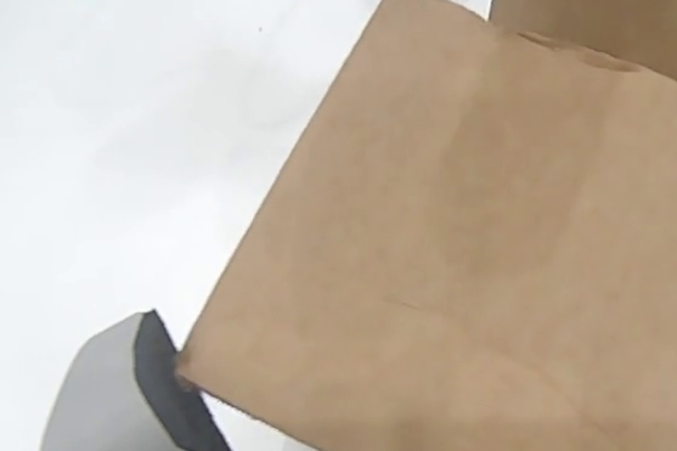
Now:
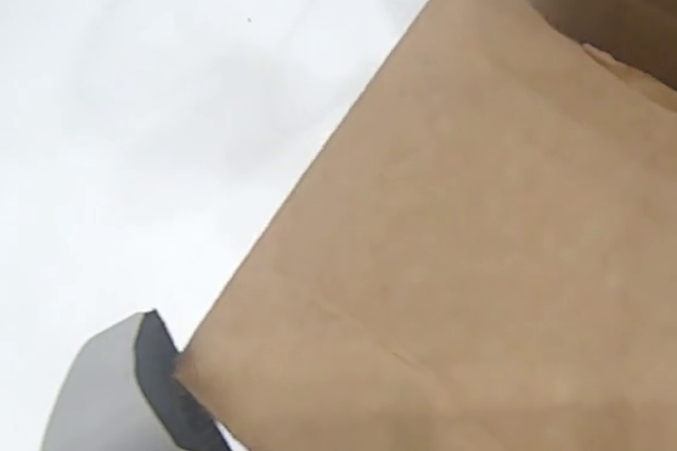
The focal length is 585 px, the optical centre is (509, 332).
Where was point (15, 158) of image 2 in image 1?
[21, 163]
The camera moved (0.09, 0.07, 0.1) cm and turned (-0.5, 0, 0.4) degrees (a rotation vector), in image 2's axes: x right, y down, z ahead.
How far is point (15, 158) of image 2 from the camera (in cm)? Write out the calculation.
Same point in image 1: (21, 163)
Lens distortion: too large to triangulate
Estimated depth: about 20.4 cm
